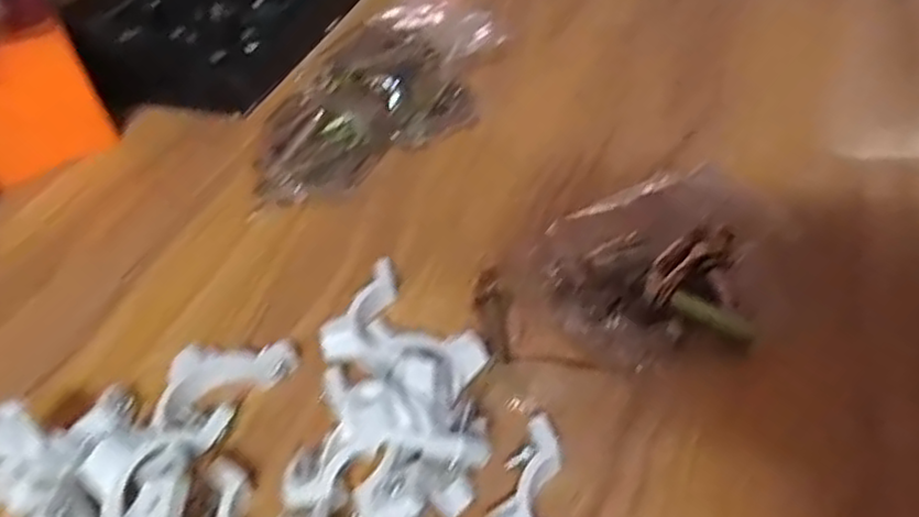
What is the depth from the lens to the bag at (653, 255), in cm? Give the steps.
Edges: (536, 267), (764, 267)
Real size across the line of sight ≈ 12.1 cm
Apparent size = 764 - 536 = 228 px
Focal length ≈ 730 px
Depth = focal length * real size / apparent size = 730 * 12.1 / 228 = 38.7 cm
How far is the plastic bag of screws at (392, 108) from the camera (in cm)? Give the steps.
Edges: (254, 168), (502, 32)
Real size across the line of sight ≈ 21.2 cm
Apparent size = sqrt((502 - 254)^2 + (168 - 32)^2) = 283 px
Depth = focal length * real size / apparent size = 730 * 21.2 / 283 = 54.7 cm
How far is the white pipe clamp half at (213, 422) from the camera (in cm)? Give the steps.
Edges: (181, 439), (286, 340)
Real size across the line of sight ≈ 7.5 cm
Apparent size = sqrt((286 - 181)^2 + (439 - 340)^2) = 144 px
Depth = focal length * real size / apparent size = 730 * 7.5 / 144 = 38.0 cm
